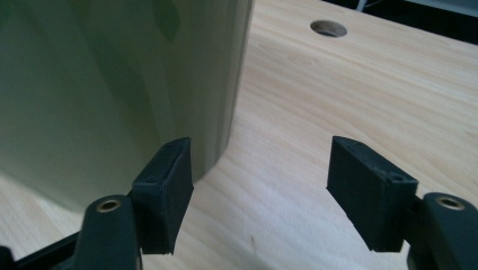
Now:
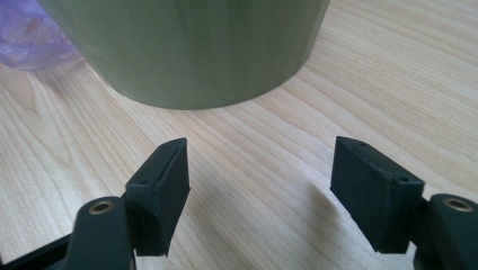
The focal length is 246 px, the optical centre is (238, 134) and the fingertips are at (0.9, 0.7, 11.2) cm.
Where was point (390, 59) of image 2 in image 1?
[283, 137]
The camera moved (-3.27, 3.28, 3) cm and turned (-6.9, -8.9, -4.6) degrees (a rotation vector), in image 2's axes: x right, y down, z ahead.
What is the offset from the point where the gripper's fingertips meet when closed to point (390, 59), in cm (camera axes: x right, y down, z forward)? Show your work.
Match in image 1: (283, 137)
Lens distortion: small
Without the rotation = (283, 137) rotated by (6.9, 8.9, 4.6) degrees = (325, 112)
Parallax in x = 325 - 390 = -65 px
Pixels from centre = 325 - 238 = 87 px
Depth = (focal length * move right - pixels from centre * move ahead) / parallax = (246 * (-3.27) - 87 * 3) / (-65) = (-804.42 - 261) / (-65) = -1065.42 / (-65) = 16.4 cm
Right of the camera: about 10.3 cm
Down from the camera: about -5.1 cm
From the fingertips = (right, down, depth) - fingertips = (10.3, -5.1, 16.4) - (0.9, 0.7, 11.2) = (9.4, -5.8, 5.2) cm
Is that point where the fingertips would close? no
